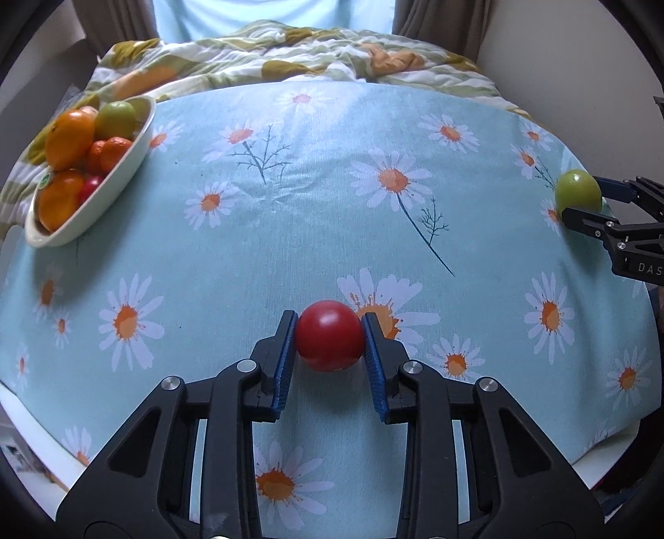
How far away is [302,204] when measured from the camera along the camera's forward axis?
0.161m

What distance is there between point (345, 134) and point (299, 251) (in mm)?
111

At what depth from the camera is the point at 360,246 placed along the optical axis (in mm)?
149

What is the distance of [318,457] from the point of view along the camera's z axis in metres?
0.096

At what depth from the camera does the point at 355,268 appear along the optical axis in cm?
14.3

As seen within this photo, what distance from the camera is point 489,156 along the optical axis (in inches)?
7.63

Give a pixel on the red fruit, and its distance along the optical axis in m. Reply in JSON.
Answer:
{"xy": [329, 335], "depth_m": 0.099}

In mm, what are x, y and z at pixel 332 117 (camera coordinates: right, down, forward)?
(1, -120, 204)

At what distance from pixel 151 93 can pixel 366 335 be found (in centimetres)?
82.9

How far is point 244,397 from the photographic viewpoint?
2.62 inches

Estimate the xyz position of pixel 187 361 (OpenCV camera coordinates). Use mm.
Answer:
(-78, 59, 115)

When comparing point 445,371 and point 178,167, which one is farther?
point 178,167

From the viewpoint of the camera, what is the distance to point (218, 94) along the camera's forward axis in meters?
0.232

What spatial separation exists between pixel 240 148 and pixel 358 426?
20.7cm

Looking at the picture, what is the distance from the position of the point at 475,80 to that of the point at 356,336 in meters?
0.896

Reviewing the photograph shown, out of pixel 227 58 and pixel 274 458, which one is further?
pixel 227 58

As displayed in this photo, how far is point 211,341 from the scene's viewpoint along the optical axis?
0.397ft

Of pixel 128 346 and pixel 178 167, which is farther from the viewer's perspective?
pixel 178 167
